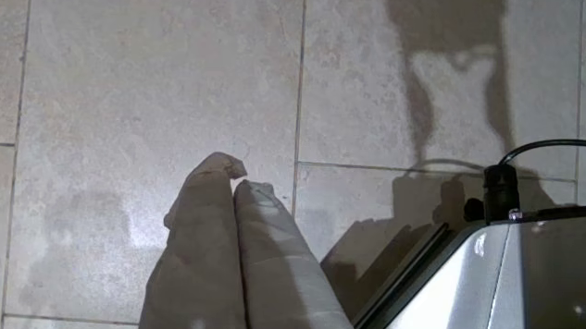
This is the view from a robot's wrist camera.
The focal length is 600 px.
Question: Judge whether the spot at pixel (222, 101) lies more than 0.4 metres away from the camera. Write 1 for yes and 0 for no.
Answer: 1

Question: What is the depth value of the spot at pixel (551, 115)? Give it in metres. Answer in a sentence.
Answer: The spot at pixel (551, 115) appears at a camera distance of 0.799 metres.

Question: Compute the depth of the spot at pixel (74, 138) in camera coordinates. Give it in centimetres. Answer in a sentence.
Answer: In camera coordinates, the spot at pixel (74, 138) has a depth of 70.3 centimetres.

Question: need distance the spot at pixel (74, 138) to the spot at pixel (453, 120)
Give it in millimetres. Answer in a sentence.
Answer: The distance of the spot at pixel (74, 138) from the spot at pixel (453, 120) is about 461 millimetres.

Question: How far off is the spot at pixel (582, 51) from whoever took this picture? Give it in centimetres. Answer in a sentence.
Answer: The spot at pixel (582, 51) has a depth from the camera of 81.2 centimetres.

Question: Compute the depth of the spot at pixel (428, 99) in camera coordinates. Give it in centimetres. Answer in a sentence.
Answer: The spot at pixel (428, 99) has a depth from the camera of 77.7 centimetres.

